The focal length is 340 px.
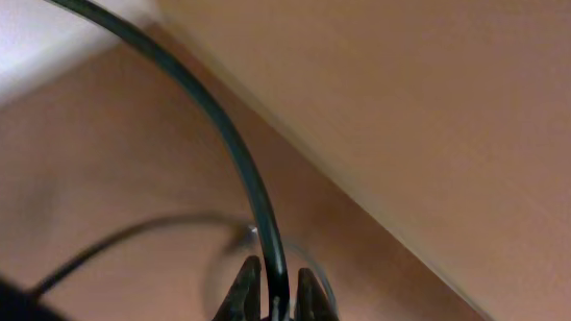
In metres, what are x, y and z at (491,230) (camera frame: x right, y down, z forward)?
(0.186, 0.064, 0.302)

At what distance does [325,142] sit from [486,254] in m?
0.204

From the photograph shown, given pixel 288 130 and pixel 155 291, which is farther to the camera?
pixel 288 130

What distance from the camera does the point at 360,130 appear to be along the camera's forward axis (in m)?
0.350

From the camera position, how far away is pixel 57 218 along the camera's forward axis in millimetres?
379

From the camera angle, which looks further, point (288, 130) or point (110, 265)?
point (288, 130)

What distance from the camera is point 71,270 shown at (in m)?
0.357

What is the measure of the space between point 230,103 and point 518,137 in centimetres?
34.2

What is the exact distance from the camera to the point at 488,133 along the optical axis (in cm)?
24.3

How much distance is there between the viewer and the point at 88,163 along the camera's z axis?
41.1cm

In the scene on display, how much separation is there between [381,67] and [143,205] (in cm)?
30.1

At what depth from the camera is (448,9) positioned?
20.9 centimetres

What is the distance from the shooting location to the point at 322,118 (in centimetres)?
38.2

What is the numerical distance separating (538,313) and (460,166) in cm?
18.2

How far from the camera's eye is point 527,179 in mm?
243

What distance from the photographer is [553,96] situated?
196 millimetres

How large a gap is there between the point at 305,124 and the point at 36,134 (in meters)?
0.336

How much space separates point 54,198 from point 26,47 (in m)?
0.193

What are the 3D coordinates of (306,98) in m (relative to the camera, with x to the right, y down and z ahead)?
(0.024, -0.069, 0.380)

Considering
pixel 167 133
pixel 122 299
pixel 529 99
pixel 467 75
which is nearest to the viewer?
pixel 529 99

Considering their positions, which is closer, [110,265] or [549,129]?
[549,129]

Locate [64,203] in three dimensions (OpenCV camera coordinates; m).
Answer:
(-0.255, 0.050, 0.387)

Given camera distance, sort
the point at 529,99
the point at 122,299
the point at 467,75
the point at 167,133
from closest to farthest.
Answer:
the point at 529,99
the point at 467,75
the point at 122,299
the point at 167,133
